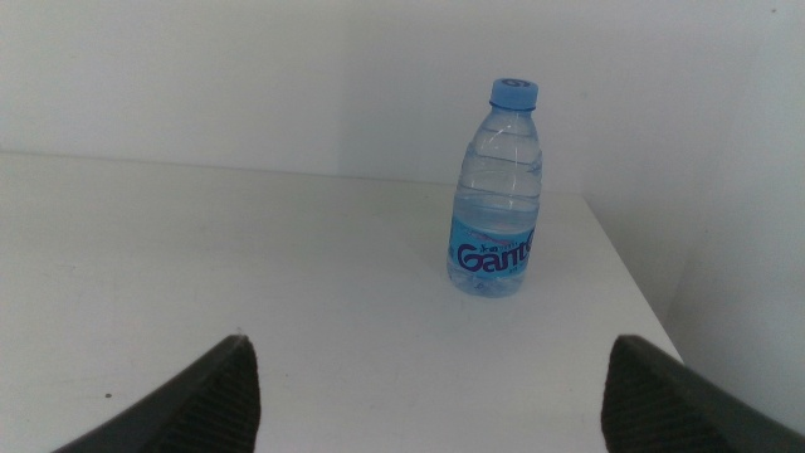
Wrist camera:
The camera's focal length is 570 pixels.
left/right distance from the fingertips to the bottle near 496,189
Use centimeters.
6.1 cm right.
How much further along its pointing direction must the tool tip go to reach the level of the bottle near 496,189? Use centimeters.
29.3 cm.
